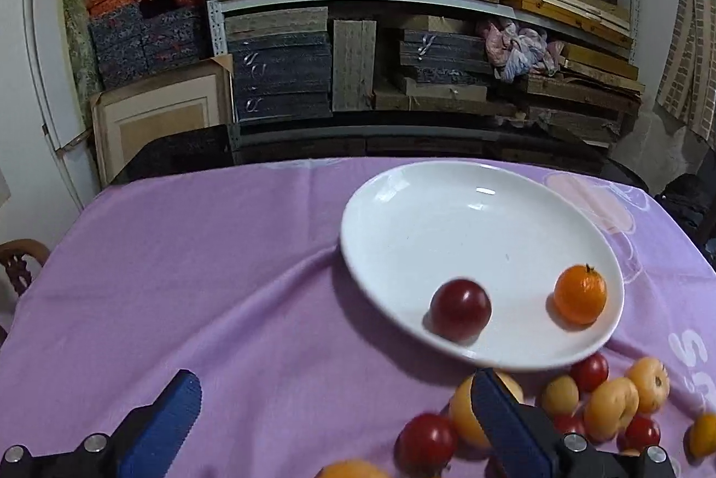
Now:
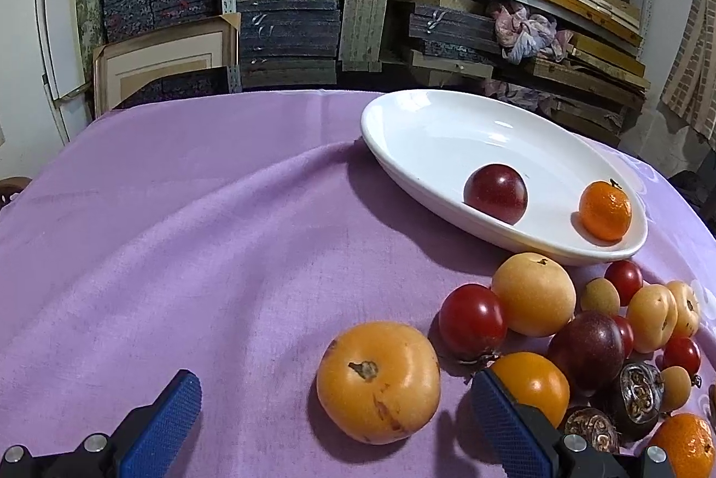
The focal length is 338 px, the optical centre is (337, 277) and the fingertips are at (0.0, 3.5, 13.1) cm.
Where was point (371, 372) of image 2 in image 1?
out of view
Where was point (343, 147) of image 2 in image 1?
[326, 254]
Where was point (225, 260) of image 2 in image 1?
[228, 385]
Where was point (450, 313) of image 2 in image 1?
[408, 439]
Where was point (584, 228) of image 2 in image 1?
[558, 313]
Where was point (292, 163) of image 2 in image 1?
[278, 285]
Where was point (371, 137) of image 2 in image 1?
[347, 252]
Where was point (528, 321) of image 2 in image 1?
[476, 439]
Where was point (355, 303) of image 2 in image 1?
[336, 424]
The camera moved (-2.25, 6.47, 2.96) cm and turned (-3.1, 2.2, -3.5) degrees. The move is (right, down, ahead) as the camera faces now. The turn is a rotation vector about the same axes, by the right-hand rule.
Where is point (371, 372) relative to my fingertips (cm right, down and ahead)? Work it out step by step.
In image 1: out of view, so can't triangulate
Estimated depth ≈ 10.7 cm
Right of the camera = (x - centre x) · depth / focal length = (371 - 337) · 10.7 / 338 = 1.1 cm
Down from the camera = (y - centre y) · depth / focal length = (372 - 277) · 10.7 / 338 = 3.0 cm
Offset = (right, down, depth) - fingertips = (1.1, 3.0, 10.7) - (0.0, 3.5, 13.1) = (1.1, -0.5, -2.4) cm
Between the fingers? maybe
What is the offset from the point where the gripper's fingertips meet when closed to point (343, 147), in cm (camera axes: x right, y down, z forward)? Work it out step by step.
In image 1: (326, 254)
Lens distortion: too large to triangulate
Estimated depth ≈ 24.3 cm
Right of the camera ≈ 0.5 cm
Down from the camera ≈ -9.9 cm
Offset = (right, down, depth) - fingertips = (0.5, -9.9, 24.3) - (0.0, 3.5, 13.1) = (0.5, -13.4, 11.2) cm
Between the fingers? no
